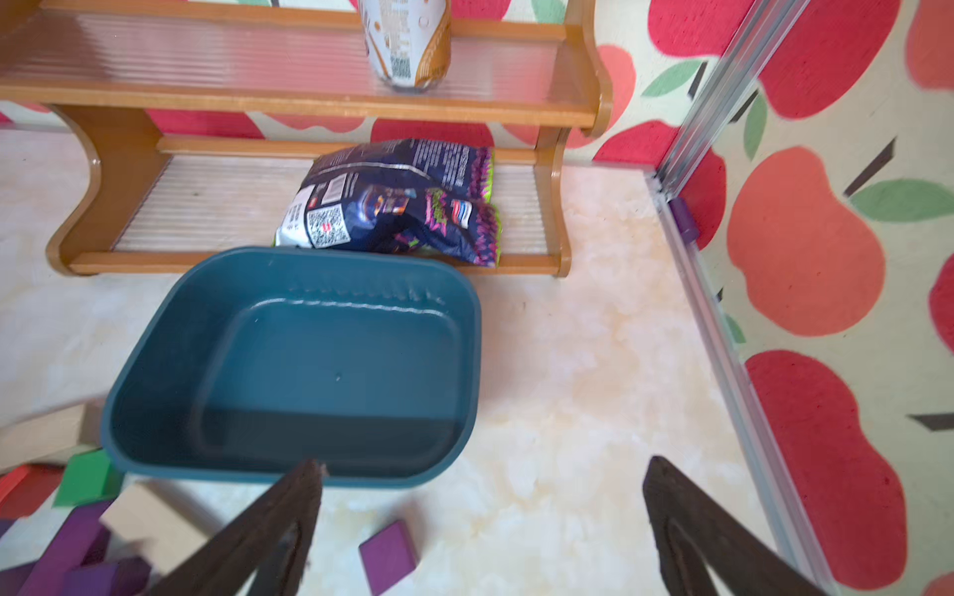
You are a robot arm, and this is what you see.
1. Swinging the camera to the left, is the teal storage bin at [299, 354] lost from view later or earlier than the middle of the current shot?
later
2. Should a planner that only sees the right half of the picture be able to grasp the rack at [101, 58]?
no
3. Suppose the photo fades out column by column, beginning on the right. Is the teal storage bin at [299, 354] gone before the middle of the picture?
no
